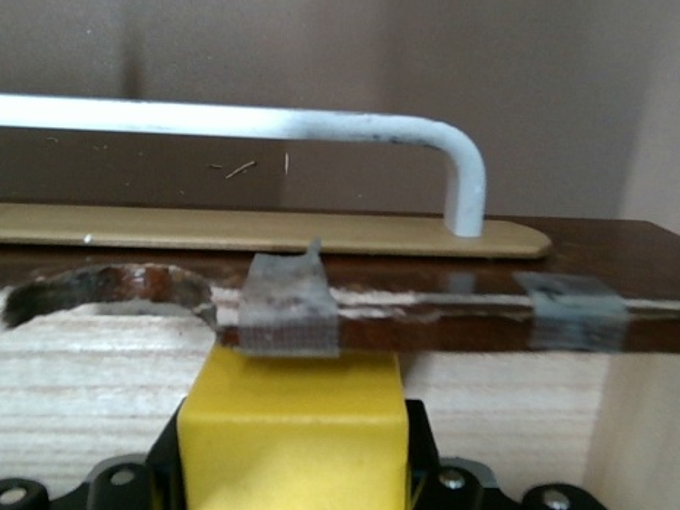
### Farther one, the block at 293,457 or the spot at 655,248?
spot at 655,248

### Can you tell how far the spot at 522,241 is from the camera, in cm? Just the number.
14.5

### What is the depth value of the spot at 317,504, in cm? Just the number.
12.9

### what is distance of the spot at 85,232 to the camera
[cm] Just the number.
13.5

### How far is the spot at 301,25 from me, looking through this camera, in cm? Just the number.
26.9

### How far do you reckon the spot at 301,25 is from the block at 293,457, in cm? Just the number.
21.1

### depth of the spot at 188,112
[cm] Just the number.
12.8

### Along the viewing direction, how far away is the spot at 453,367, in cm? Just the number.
21.3

